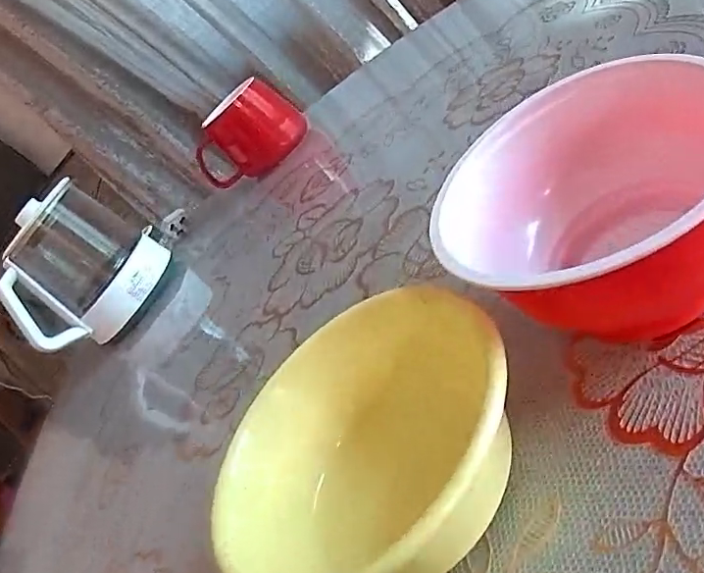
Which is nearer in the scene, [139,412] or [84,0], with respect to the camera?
[139,412]

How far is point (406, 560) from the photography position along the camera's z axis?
0.134 m

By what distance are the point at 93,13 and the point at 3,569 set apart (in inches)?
63.45

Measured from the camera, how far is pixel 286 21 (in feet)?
5.304

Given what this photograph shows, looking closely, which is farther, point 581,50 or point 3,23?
point 3,23

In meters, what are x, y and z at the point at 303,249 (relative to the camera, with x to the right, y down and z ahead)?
(-0.033, -0.026, 0.420)

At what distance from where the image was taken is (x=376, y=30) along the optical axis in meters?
1.655

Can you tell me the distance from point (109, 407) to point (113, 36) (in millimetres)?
1496

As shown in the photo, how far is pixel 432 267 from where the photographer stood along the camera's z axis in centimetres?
29.0

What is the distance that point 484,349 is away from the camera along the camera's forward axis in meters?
0.162

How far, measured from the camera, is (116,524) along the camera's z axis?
34.7cm

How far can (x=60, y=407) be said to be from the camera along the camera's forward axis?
664 mm

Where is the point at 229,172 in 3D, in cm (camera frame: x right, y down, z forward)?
(-13.7, -13.5, 67.8)

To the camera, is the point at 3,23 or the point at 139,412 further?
the point at 3,23

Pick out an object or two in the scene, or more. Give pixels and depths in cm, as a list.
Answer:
- yellow bowl (364, 448): 21.8 cm

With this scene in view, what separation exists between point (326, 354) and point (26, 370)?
2.417 meters

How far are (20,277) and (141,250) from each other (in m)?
0.136

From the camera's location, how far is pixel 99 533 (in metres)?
0.358
